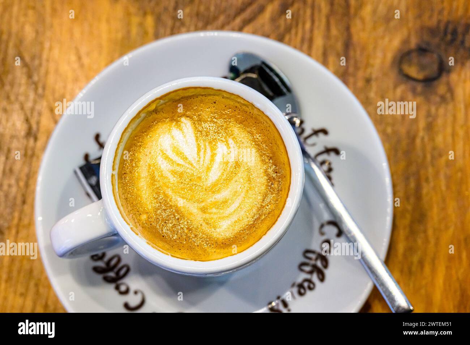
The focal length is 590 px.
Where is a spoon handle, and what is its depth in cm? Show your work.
Pixel: (355, 235)
Edges: (286, 116), (403, 311)
Apparent size = sqrt((403 - 286)^2 + (311 - 116)^2) = 227 px
True size ≈ 8.5 cm
Distance = focal length * true size / apparent size = 590 * 8.5 / 227 = 22.1 cm
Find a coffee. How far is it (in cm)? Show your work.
Pixel: (201, 173)
Edges: (114, 165), (289, 180)
Apparent size = sqrt((289 - 114)^2 + (180 - 165)^2) = 176 px
True size ≈ 6.2 cm
Distance = focal length * true size / apparent size = 590 * 6.2 / 176 = 20.8 cm
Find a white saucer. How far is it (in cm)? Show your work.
Pixel: (289, 251)
Edges: (38, 192), (390, 192)
Apparent size = 390 - 38 = 352 px
True size ≈ 13.7 cm
Distance = focal length * true size / apparent size = 590 * 13.7 / 352 = 23.0 cm
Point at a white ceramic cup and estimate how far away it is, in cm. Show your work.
Pixel: (112, 225)
Edges: (52, 246), (297, 142)
Apparent size = sqrt((297 - 52)^2 + (246 - 142)^2) = 266 px
True size ≈ 9.1 cm
Distance = focal length * true size / apparent size = 590 * 9.1 / 266 = 20.2 cm
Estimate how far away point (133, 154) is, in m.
0.212
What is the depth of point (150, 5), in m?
0.253
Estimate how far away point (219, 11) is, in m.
0.252
